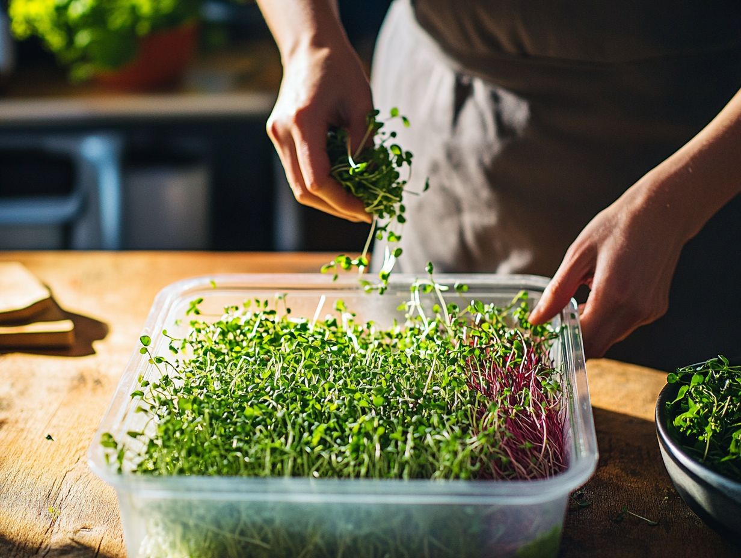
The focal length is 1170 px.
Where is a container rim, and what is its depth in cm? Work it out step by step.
Location: (354, 484)
Endpoints: (106, 410), (591, 418)
Size in pixels = √((591 - 106)² + (418 - 410)²) = 485 px
True size ≈ 24.3 cm
Distance = focal length · true size / size in pixels = 1170 · 24.3 / 485 = 58.6 cm
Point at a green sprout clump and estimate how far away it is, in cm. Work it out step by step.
Location: (373, 188)
Endpoints: (372, 111), (375, 289)
Size in pixels = √((375 - 372)² + (289 - 111)²) = 178 px
True size ≈ 11.2 cm
Distance = focal length · true size / size in pixels = 1170 · 11.2 / 178 = 73.6 cm
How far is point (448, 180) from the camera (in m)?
0.896
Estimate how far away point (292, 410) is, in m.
0.636
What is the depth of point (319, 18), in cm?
77.8
